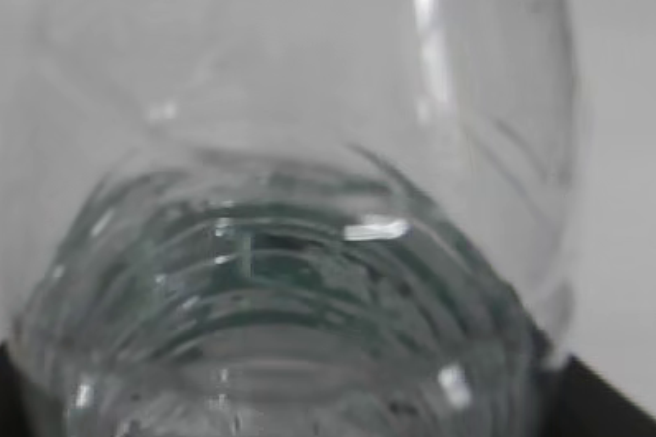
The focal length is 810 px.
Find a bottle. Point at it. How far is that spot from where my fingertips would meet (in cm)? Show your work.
Where the fingertips would meet: pixel (274, 357), depth ~ 12.0 cm
Bottle: pixel (289, 164), depth ~ 27.8 cm
Ahead = object depth - fingertip depth = 27.8 - 12.0 = 15.8 cm
Right of the fingertips ~ 0.9 cm
Down from the fingertips ~ -2.0 cm
Total distance = sqrt(ahead**2 + right**2 + down**2) = sqrt(15.8**2 + 0.9**2 + (-2.0)**2) = 16.0 cm
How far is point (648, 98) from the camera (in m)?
0.317
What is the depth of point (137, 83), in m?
0.318
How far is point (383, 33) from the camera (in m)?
0.358
